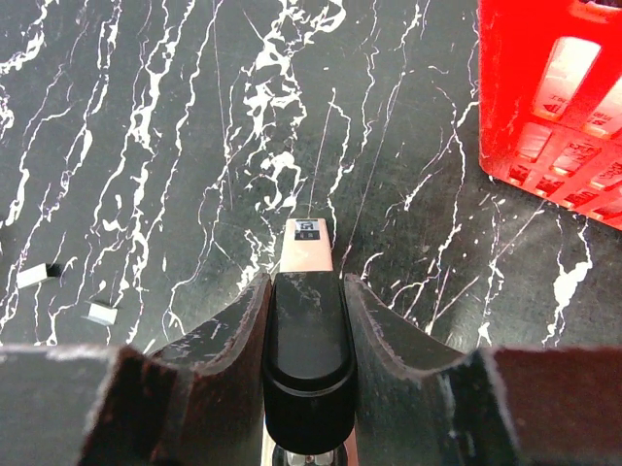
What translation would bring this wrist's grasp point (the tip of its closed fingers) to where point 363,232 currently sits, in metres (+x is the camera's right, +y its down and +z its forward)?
(0.034, -0.022, 0.098)

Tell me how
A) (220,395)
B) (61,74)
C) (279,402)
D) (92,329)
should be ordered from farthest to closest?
(61,74)
(92,329)
(279,402)
(220,395)

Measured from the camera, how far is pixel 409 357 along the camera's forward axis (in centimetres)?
7.3

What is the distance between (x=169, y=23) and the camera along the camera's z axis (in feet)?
1.026

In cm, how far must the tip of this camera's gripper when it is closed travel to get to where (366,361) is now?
5.4

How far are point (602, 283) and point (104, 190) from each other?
353mm

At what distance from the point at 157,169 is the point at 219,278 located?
0.103 meters

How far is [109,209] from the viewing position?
12.09 inches

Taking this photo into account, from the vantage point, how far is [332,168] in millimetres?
258

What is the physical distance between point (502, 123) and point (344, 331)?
0.321 feet

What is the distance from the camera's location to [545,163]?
0.517ft

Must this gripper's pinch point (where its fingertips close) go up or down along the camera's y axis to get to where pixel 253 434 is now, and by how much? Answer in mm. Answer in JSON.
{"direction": "down", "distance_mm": 31}

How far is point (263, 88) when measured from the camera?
28.1cm

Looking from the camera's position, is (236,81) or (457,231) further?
(236,81)

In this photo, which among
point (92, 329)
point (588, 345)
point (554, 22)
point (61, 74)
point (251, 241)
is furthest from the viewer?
point (61, 74)

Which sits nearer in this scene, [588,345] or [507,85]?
[507,85]

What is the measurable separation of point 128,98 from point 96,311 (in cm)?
17.6

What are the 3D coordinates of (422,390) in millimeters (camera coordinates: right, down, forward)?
(16, 22, 55)

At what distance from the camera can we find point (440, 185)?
0.779ft

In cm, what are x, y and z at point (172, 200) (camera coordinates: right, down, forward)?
(-10.9, -2.8, 29.1)

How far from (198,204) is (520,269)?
0.220 metres

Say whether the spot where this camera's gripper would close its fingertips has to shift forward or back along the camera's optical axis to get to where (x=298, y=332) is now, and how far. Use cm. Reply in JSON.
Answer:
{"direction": "back", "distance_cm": 2.6}

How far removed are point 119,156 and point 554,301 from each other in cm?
32.8

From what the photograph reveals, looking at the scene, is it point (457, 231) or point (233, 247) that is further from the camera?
point (233, 247)

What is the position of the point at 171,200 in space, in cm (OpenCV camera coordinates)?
(-11.0, -2.8, 29.1)

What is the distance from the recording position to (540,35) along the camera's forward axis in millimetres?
90

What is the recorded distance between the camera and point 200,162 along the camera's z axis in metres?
0.288
